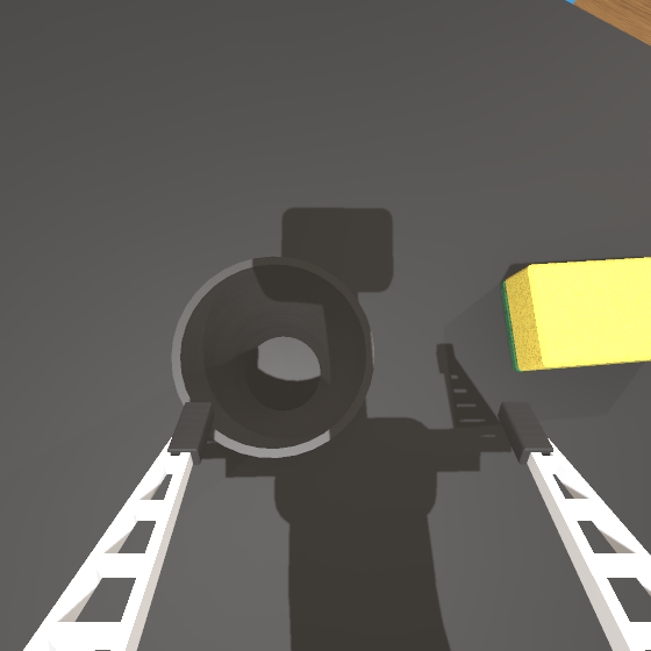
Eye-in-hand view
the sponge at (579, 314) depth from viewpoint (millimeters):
247
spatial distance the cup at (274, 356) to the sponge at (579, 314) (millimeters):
174
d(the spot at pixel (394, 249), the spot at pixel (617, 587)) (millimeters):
240
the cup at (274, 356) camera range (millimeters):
265
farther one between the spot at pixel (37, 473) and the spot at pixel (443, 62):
spot at pixel (443, 62)
